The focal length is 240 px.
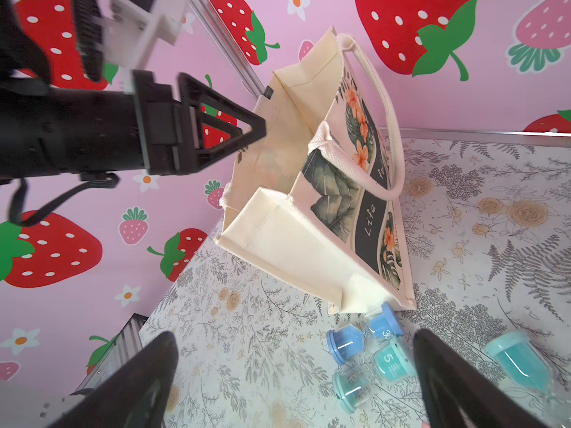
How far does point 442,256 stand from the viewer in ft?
1.14

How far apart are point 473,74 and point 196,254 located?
73.0cm

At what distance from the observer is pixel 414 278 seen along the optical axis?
35.6 centimetres

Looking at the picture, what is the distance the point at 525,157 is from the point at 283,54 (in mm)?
539

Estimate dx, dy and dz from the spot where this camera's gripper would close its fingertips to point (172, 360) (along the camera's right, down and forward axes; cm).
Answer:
(-4.8, 0.4, 0.0)

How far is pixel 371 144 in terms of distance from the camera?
0.30 m

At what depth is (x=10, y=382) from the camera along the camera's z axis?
0.59 meters

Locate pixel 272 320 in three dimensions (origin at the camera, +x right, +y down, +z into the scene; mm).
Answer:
(-25, 186, 458)

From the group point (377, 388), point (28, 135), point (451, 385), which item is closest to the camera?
point (451, 385)

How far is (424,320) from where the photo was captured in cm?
32.2

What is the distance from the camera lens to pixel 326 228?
225 millimetres

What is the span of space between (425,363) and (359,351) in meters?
0.28

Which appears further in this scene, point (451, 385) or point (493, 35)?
point (493, 35)

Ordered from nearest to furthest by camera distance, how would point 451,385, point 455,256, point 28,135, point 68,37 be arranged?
point 451,385 → point 28,135 → point 455,256 → point 68,37

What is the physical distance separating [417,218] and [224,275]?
17.43 inches

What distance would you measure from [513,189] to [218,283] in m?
0.59

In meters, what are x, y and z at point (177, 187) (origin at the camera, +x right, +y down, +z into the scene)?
(-0.313, -0.073, 0.711)

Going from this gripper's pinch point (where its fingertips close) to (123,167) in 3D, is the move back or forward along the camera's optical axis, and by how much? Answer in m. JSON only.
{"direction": "forward", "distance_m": 0.079}

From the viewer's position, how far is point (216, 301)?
1.864 ft

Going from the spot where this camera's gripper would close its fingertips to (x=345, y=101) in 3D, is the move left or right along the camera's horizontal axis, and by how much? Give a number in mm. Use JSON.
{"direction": "right", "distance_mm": 60}

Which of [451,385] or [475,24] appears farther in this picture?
[475,24]

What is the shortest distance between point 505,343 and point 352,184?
0.22 m

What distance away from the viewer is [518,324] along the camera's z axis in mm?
269

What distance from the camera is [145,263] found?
70.7 cm

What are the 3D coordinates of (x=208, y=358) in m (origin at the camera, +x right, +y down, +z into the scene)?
(-0.153, 0.272, 0.493)

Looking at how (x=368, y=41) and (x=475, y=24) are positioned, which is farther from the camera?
(x=368, y=41)

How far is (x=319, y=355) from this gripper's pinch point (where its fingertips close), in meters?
0.33
